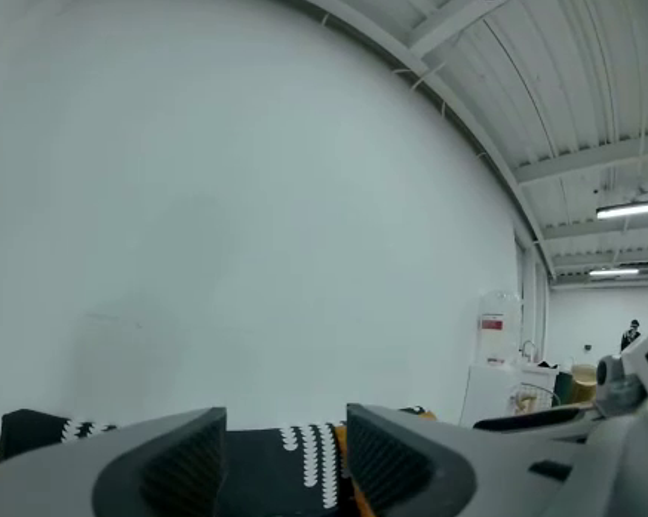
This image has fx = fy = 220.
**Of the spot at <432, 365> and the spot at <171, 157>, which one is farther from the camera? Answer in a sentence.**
The spot at <432, 365> is the farther one.

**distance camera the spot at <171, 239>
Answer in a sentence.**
It's roughly 19.9 inches from the lens.

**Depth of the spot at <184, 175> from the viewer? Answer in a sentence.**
It's roughly 21.8 inches from the lens.

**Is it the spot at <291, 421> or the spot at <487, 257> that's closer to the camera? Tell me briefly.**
Going with the spot at <291, 421>.

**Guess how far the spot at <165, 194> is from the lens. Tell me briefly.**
Roughly 20.3 inches from the viewpoint.

